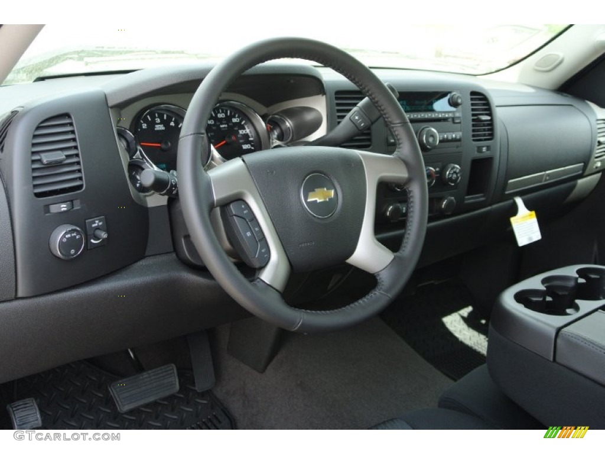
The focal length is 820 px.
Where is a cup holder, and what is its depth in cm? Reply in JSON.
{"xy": [552, 296], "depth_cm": 133.3}
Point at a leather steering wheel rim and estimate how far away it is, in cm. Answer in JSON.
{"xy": [211, 198], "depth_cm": 112.6}
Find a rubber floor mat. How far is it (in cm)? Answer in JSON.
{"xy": [101, 412], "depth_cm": 153.9}
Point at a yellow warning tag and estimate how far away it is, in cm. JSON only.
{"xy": [525, 225], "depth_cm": 183.1}
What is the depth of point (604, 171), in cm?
211.5
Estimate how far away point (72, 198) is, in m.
1.20
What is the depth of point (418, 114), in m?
1.55
